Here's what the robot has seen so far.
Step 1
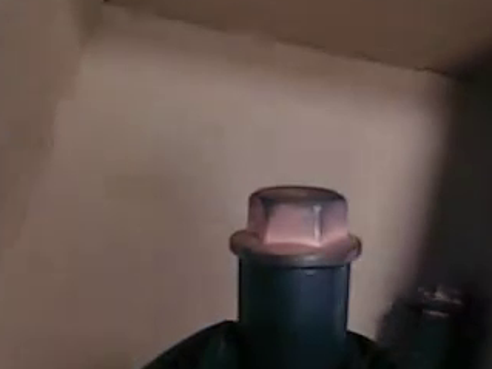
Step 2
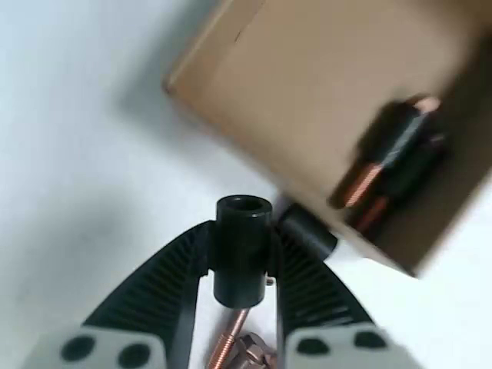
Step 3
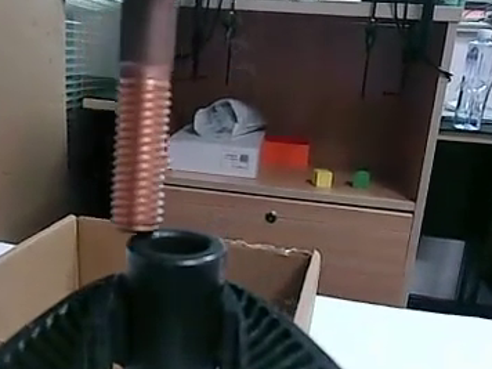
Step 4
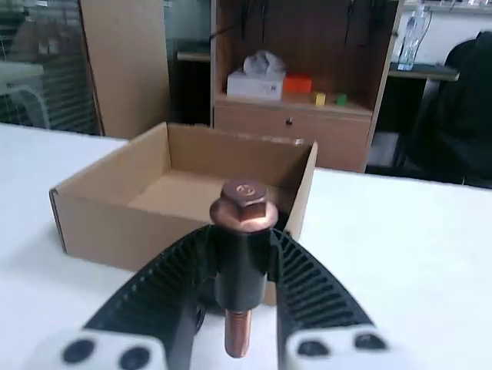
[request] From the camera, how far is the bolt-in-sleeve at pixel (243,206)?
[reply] Roughly 4.6 in.
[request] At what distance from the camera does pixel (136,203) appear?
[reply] Roughly 13.1 in.
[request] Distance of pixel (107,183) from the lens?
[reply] Roughly 11.5 in.
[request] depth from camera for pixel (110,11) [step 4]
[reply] Roughly 47.2 in.
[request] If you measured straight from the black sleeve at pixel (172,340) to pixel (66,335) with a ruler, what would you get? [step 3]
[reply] Roughly 1.0 in.
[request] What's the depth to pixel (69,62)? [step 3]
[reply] Roughly 71.2 in.
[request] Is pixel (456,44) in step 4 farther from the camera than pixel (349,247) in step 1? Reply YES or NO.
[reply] YES.
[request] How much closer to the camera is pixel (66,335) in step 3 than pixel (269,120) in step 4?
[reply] 52.8 in.
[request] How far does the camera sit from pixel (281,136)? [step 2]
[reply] Roughly 8.2 in.
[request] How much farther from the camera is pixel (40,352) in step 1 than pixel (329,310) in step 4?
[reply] 4.8 in.
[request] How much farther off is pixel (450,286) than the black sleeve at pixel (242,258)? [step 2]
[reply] Roughly 3.6 in.
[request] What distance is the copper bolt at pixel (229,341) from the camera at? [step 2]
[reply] Roughly 7.9 in.
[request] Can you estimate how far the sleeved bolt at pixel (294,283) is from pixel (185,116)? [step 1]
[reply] Roughly 5.2 in.
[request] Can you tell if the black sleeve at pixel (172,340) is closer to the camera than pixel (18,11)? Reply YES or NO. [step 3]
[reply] YES.
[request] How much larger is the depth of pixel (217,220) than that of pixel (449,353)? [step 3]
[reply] Roughly 44.2 in.
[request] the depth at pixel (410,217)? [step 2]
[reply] Roughly 7.6 in.
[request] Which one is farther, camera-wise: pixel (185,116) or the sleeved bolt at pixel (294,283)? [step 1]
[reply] Pixel (185,116).
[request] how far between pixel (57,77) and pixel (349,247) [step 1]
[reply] Roughly 6.1 in.
